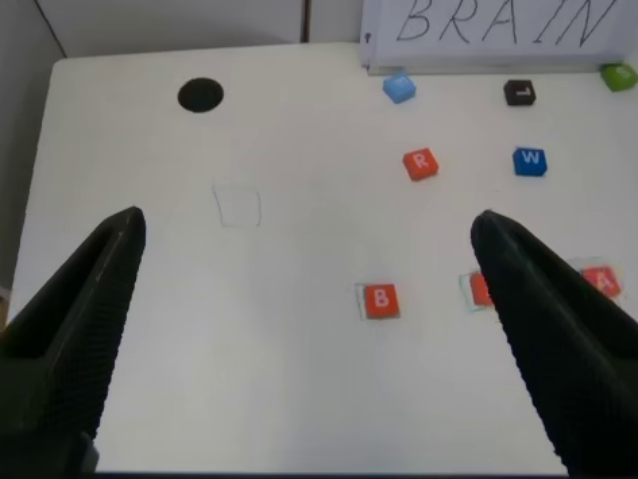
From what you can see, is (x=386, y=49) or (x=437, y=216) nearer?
(x=437, y=216)

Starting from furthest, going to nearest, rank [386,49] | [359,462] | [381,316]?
1. [386,49]
2. [381,316]
3. [359,462]

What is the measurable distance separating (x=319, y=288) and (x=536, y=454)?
243 millimetres

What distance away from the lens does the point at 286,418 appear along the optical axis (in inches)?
15.63

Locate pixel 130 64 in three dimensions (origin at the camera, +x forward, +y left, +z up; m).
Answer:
(0.557, 0.253, 0.235)

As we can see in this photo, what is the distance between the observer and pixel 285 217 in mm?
483

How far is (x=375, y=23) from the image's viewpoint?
54.4 centimetres

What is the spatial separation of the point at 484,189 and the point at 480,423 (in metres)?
0.253

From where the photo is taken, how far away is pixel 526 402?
42.7cm

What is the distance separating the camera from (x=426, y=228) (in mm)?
494

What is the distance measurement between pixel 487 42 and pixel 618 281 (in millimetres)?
323

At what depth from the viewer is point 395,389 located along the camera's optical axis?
41.9 centimetres

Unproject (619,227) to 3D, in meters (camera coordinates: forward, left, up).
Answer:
(0.518, -0.330, 0.014)

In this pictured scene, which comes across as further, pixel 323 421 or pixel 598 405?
pixel 323 421

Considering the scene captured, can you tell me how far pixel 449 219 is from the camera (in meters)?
0.501

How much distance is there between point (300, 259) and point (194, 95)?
0.853 ft

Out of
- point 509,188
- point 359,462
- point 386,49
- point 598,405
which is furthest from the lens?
point 386,49

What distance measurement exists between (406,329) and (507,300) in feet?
1.120

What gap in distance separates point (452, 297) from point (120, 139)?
42.0 cm

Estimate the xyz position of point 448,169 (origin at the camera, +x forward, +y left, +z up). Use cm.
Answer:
(52.8, -14.9, 8.2)

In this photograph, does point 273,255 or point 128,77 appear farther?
point 128,77

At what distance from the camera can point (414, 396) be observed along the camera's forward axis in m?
0.419

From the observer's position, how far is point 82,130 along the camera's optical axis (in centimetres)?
50.9
